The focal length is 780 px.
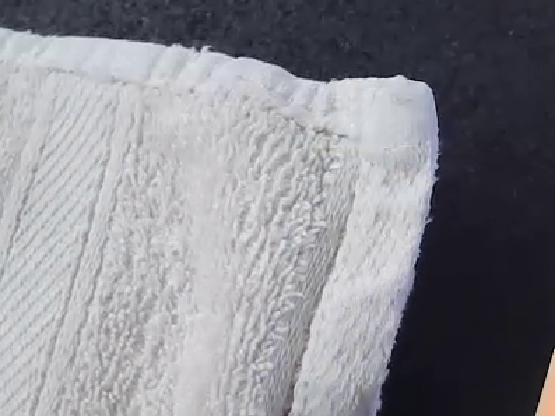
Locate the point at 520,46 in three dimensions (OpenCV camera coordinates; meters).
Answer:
(0.054, -0.036, 0.159)

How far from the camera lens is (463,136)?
16.0 centimetres

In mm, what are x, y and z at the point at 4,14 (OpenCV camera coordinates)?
(-74, -54, 192)

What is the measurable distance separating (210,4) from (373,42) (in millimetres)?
40

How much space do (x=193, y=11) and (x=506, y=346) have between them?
0.105 meters

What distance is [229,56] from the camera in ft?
0.568

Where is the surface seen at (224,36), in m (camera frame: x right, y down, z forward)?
(-0.012, -0.040, 0.175)

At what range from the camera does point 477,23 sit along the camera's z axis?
0.162 meters

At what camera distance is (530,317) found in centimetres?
15.1

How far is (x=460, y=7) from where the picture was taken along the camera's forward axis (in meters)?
0.163

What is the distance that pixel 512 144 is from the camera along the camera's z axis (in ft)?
0.514

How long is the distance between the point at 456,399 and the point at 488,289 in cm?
2.4

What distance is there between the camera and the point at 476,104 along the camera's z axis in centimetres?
16.0

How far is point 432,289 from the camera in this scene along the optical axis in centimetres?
15.7

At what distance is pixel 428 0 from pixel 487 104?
2.7 centimetres

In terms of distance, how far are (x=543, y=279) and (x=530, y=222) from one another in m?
0.012

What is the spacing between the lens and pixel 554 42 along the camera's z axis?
157 mm

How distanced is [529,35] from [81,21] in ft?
0.357
